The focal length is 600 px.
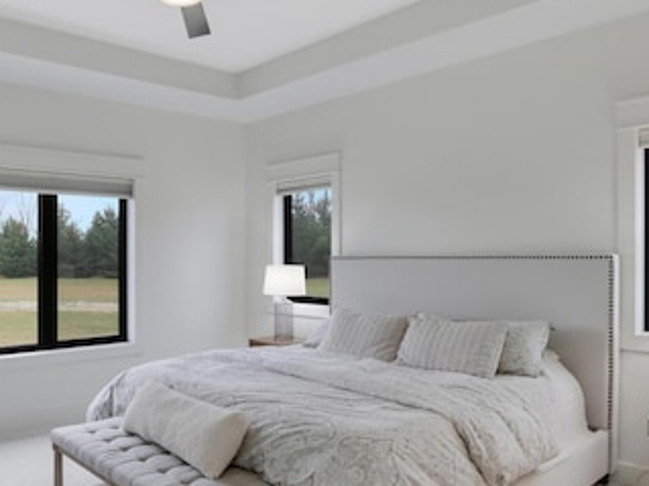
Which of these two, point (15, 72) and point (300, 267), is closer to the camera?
point (15, 72)

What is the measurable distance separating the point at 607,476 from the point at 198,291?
334 cm

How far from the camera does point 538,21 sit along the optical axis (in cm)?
372

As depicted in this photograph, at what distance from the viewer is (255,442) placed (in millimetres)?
2436

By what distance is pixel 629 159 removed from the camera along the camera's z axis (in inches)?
147

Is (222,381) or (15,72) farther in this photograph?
(15,72)

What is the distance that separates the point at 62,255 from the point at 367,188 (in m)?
2.52

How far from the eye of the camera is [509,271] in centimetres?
407

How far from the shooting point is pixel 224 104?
513 cm

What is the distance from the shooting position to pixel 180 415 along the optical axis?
258 centimetres

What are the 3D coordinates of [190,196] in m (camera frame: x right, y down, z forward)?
(-1.25, -0.43, 5.37)

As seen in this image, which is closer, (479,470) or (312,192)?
(479,470)

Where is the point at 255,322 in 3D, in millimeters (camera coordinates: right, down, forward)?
(-696, 772, 5785)

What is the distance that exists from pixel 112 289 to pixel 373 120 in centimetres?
257

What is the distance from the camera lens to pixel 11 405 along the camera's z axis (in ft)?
13.4

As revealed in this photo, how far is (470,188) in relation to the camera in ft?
14.3

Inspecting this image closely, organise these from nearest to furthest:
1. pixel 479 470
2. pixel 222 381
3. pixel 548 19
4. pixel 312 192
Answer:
pixel 479 470
pixel 222 381
pixel 548 19
pixel 312 192

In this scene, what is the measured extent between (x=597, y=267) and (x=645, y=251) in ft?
0.91

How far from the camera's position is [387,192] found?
15.7 ft

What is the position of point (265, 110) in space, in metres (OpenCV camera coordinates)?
(-0.56, -1.19, 5.43)

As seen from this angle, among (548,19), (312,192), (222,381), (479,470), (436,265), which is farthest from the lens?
(312,192)

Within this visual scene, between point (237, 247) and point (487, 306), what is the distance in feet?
8.31

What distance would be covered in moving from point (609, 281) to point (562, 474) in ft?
3.70
